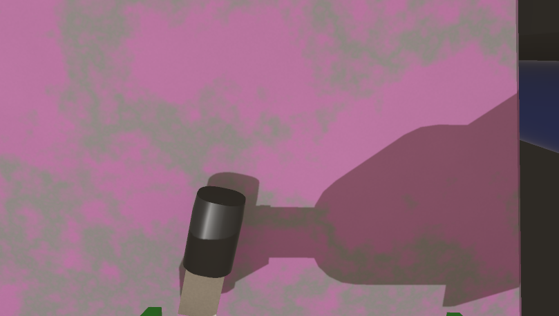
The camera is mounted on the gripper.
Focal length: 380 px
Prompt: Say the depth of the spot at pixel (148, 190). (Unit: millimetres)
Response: About 130 millimetres.

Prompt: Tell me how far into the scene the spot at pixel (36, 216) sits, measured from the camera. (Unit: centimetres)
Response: About 13.2 centimetres.

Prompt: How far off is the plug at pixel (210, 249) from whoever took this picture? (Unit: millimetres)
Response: About 119 millimetres.

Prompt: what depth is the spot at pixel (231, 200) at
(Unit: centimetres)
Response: About 12.1 centimetres.

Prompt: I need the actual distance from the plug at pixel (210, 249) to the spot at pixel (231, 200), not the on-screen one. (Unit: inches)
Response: About 0.7 inches.

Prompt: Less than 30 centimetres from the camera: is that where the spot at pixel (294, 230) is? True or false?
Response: True.

